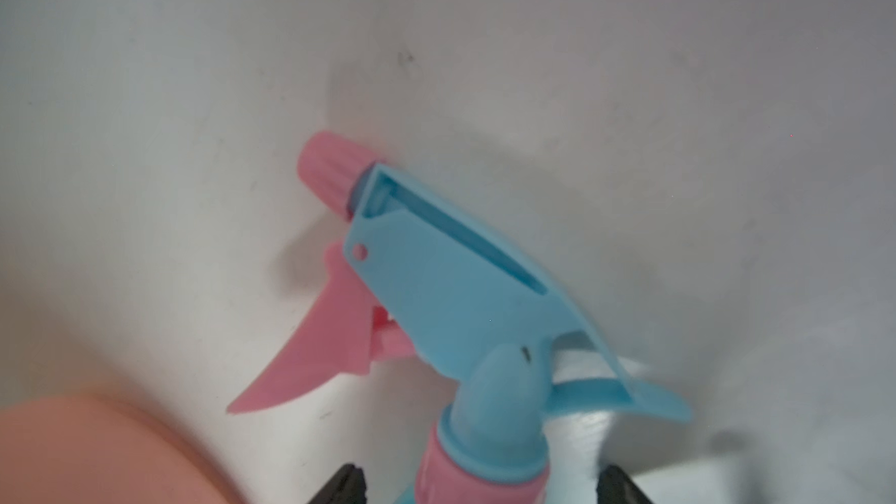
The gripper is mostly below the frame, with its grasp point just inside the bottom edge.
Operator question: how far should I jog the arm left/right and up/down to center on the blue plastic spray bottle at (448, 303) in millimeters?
6 to the left, 52 up
